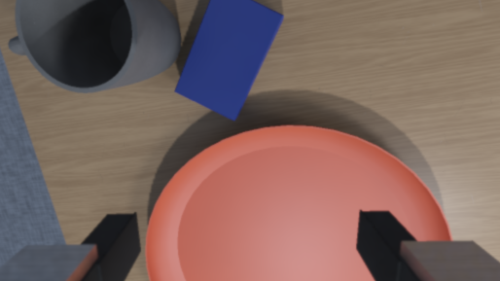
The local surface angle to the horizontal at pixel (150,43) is 89 deg.
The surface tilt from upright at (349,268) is 90 deg.
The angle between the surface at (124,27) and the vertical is 90 deg.
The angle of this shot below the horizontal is 73 deg.
